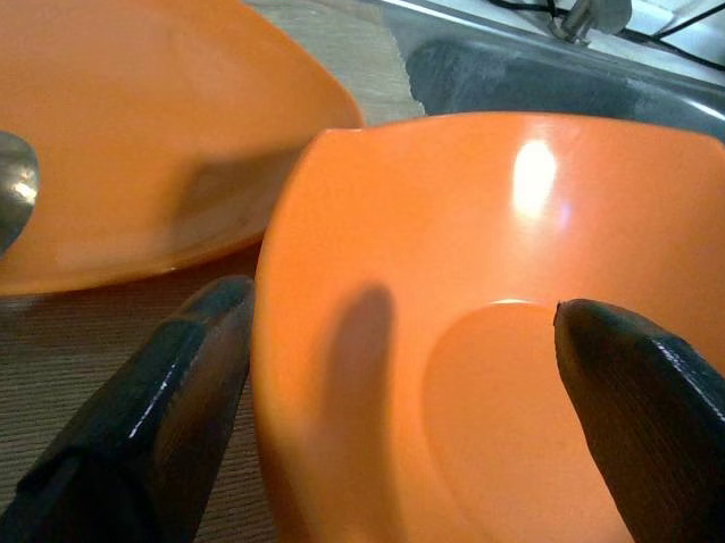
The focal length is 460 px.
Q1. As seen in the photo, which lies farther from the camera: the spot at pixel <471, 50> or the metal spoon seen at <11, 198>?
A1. spot at pixel <471, 50>

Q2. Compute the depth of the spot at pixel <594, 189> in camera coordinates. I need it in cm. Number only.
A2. 17.4

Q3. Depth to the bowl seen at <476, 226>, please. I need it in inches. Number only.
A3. 6.6

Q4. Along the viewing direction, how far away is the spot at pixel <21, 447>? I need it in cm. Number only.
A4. 11.0

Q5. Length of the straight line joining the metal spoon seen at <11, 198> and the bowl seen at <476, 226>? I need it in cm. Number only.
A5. 15.0

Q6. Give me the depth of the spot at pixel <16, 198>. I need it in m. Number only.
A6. 0.139

